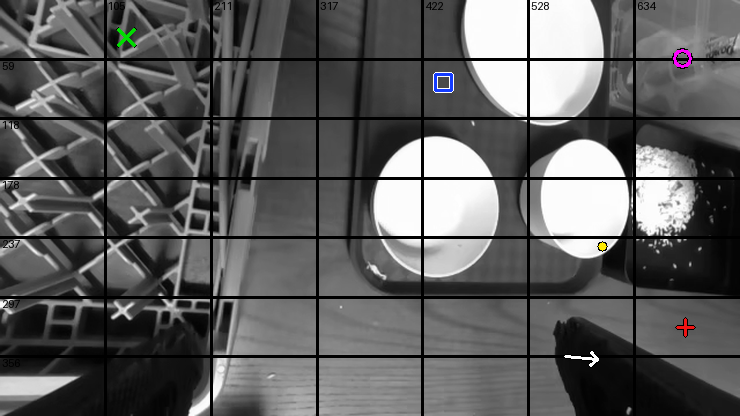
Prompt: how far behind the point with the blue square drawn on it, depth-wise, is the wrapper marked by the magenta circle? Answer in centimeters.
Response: 7.5 cm

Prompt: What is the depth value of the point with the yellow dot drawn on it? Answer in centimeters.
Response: 38.7 cm

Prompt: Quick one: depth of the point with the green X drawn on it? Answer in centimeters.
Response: 27.1 cm

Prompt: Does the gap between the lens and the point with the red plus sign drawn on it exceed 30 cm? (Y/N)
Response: Y

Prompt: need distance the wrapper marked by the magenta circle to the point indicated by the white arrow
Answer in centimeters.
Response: 54.5 cm

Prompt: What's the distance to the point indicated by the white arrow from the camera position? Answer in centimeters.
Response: 7.4 cm

